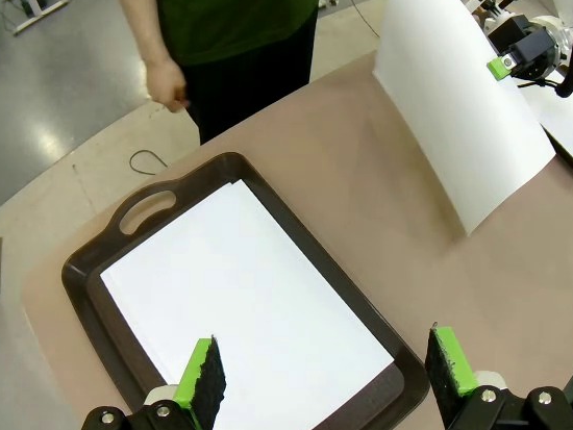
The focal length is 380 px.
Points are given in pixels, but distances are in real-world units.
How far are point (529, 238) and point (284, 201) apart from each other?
35.8 centimetres

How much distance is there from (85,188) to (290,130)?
1286mm

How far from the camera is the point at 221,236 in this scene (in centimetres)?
46.2

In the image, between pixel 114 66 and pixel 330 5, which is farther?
pixel 330 5

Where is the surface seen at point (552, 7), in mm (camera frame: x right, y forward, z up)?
(2102, 2140, 1694)

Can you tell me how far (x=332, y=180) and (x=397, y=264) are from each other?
0.142 m

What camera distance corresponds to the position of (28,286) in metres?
0.438

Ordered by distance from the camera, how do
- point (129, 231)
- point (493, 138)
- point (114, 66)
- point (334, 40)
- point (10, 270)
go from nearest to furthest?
point (493, 138)
point (129, 231)
point (10, 270)
point (114, 66)
point (334, 40)

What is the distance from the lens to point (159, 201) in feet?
1.572

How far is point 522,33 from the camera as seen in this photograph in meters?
0.372

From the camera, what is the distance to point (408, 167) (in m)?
0.513

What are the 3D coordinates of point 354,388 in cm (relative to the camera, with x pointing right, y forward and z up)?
(7.5, 38.5, -19.4)

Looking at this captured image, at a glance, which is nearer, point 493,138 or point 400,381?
point 493,138

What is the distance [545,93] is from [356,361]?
0.617 metres

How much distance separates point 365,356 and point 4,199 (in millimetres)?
1816

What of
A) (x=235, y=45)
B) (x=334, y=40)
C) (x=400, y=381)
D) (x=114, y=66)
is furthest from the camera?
(x=334, y=40)

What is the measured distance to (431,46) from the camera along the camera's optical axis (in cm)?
36.0

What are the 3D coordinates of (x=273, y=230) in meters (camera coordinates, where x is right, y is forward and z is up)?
(-0.016, 0.465, -0.019)

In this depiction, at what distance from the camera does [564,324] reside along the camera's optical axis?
0.410 m

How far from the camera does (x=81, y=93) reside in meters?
1.707

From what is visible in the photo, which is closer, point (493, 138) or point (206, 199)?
point (493, 138)

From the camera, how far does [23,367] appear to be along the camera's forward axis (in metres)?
1.156

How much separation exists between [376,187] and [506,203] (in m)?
0.205
